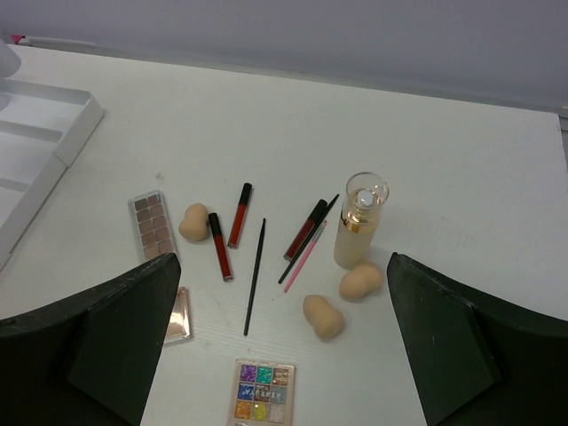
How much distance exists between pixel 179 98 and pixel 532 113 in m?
0.608

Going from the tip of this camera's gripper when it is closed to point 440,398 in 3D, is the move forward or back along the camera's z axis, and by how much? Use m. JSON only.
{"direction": "back", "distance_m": 0.051}

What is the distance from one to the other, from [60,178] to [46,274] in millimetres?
165

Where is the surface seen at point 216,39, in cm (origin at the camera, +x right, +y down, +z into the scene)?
(-12.1, -32.6, 65.8)

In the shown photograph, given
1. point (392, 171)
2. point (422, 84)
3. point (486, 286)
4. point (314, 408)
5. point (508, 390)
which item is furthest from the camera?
point (422, 84)

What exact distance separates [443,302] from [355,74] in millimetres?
627

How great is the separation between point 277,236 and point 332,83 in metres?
0.328

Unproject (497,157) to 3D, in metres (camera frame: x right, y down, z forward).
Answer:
(0.335, -0.084, 0.536)

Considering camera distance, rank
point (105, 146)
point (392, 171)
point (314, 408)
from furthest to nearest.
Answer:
point (105, 146) → point (392, 171) → point (314, 408)

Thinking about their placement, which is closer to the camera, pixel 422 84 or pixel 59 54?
pixel 422 84

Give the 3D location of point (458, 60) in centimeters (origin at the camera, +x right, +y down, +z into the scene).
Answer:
(29.4, -25.0, 57.4)

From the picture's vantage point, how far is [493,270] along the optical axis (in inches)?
17.79

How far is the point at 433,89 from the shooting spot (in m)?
0.634

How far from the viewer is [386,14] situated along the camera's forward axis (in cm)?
53.7

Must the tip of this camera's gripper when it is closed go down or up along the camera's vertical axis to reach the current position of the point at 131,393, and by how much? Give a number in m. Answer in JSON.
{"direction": "down", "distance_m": 0.034}

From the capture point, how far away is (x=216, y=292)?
46.1 centimetres

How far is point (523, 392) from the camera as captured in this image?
6.4 centimetres

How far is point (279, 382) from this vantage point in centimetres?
40.2

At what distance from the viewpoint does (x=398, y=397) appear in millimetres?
390

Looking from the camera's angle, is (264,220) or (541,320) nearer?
(541,320)

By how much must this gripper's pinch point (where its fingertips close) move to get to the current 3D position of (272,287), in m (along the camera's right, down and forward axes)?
(-0.012, 0.078, 0.311)

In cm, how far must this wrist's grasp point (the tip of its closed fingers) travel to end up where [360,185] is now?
21.2

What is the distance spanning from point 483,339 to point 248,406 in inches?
14.92

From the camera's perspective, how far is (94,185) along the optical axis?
555mm

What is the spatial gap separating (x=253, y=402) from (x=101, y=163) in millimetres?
437

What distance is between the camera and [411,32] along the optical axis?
552 millimetres

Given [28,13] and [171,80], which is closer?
[171,80]
